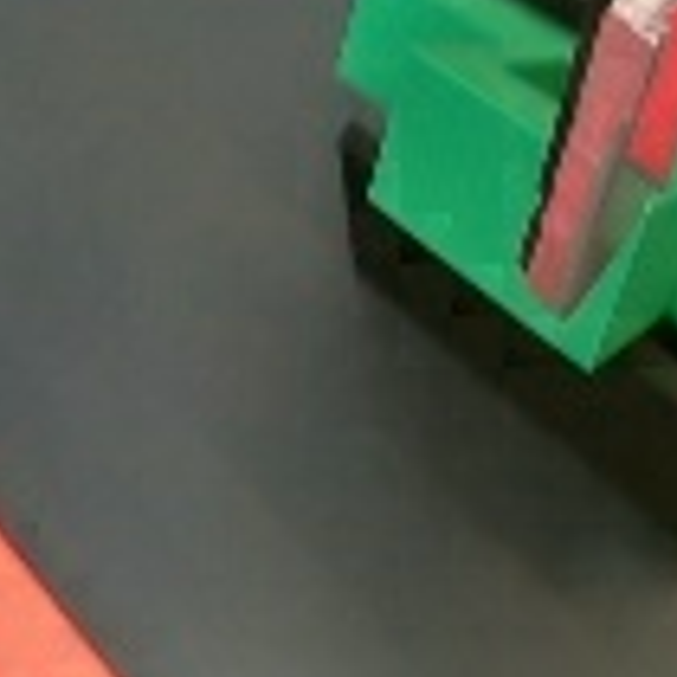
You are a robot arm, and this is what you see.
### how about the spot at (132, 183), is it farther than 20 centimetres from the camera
Yes

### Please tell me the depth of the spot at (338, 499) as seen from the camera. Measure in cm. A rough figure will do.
Approx. 29 centimetres

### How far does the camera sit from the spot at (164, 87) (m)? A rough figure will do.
Approx. 0.36 metres

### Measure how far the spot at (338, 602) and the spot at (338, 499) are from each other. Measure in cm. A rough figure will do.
Approx. 2 centimetres

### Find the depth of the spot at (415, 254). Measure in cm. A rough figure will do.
Approx. 29 centimetres

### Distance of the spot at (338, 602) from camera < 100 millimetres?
No

